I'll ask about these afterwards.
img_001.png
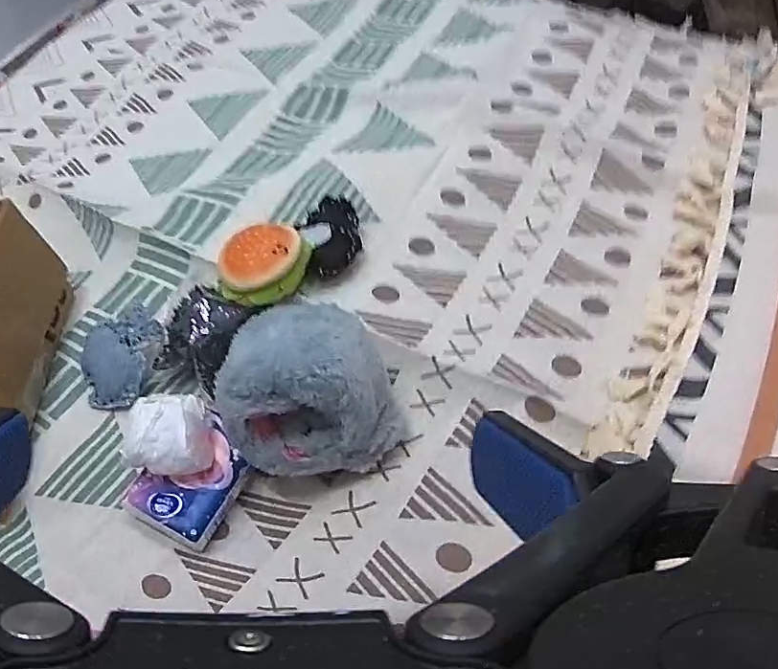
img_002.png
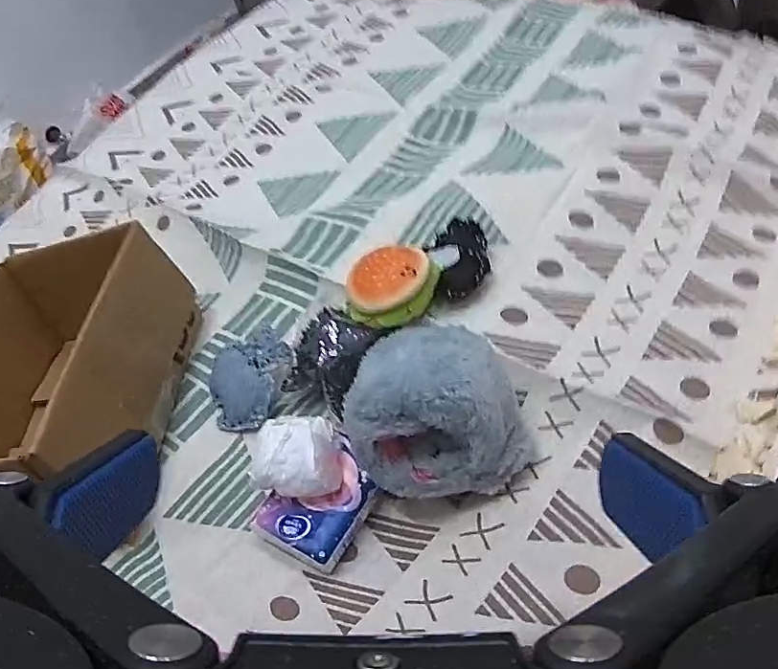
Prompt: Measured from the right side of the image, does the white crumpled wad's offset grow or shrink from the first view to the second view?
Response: shrink

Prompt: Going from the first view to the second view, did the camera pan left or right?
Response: left

